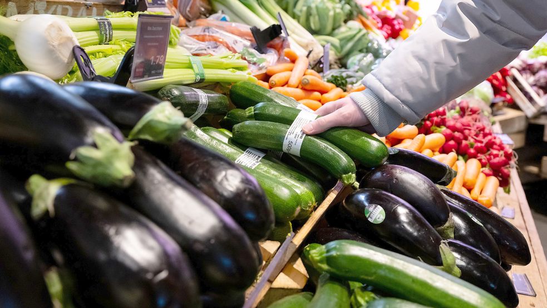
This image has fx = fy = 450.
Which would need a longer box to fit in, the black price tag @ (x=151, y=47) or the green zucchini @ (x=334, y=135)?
green zucchini
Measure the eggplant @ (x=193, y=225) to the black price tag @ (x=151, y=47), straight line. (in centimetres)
37.5
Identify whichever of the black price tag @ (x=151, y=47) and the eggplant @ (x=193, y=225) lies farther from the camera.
black price tag
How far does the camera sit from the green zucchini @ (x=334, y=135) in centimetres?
67.8
